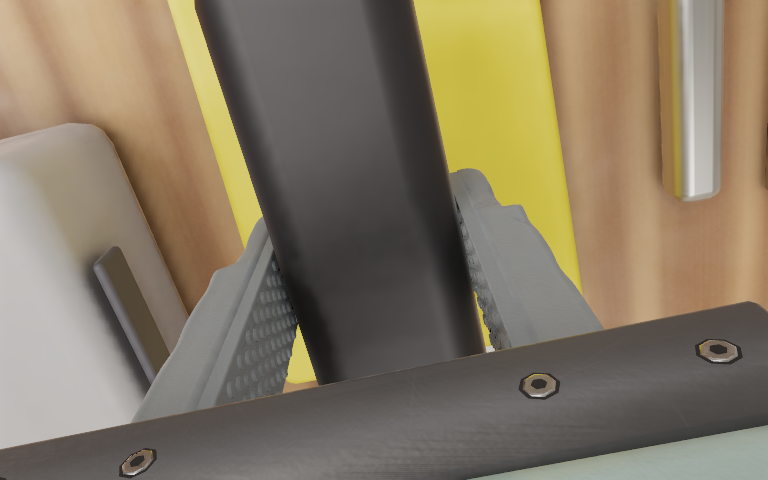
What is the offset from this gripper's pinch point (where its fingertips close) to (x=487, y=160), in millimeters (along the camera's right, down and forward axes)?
(50, -32, 76)

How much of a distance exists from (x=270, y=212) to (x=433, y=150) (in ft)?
0.14

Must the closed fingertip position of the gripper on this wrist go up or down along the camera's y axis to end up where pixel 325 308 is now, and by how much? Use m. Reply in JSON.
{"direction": "down", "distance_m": 0.023}

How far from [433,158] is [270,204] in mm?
41

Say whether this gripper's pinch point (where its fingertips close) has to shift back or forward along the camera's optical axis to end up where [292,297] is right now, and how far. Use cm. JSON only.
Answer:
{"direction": "back", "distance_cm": 3.5}

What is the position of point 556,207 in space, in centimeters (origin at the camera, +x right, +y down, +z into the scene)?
(8.1, -1.5, 26.7)

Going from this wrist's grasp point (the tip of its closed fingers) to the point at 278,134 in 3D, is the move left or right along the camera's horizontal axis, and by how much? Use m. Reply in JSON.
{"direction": "left", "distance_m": 0.022}

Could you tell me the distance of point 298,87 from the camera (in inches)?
5.02

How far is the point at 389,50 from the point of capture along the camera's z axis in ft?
0.41

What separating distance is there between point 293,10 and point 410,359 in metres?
0.09

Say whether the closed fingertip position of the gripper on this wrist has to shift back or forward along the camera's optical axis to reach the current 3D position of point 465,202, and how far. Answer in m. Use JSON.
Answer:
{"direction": "back", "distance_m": 0.033}

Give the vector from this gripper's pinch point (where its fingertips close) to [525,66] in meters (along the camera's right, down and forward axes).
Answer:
(0.065, -0.071, 0.065)

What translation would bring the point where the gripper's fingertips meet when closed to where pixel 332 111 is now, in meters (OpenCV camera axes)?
(-0.009, -0.024, -0.056)

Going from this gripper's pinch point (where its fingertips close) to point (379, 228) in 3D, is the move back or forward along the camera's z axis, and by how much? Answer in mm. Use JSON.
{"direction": "back", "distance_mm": 47}

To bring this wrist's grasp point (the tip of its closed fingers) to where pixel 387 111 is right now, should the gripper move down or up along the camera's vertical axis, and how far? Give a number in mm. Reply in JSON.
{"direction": "up", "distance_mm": 24}

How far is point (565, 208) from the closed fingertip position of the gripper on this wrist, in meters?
0.12

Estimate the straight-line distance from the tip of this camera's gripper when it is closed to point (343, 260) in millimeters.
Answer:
46

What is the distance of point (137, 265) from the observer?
28.0cm

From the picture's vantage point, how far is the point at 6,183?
21.3 centimetres

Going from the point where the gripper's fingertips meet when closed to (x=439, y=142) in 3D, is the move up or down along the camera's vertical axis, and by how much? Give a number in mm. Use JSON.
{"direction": "up", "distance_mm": 19}
